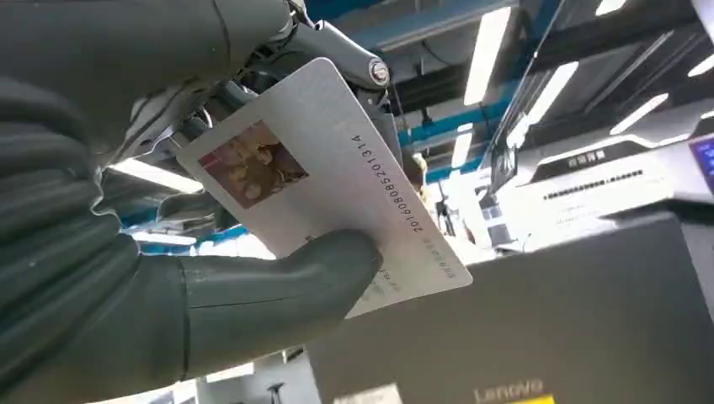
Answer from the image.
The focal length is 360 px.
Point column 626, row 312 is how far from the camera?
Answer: It's about 11.9in away.
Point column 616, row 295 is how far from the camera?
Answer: It's about 12.0in away.
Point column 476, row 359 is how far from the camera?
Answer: It's about 12.5in away.
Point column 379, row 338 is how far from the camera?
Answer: It's about 13.0in away.
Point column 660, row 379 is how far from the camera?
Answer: It's about 11.7in away.
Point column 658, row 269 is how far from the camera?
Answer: It's about 11.8in away.
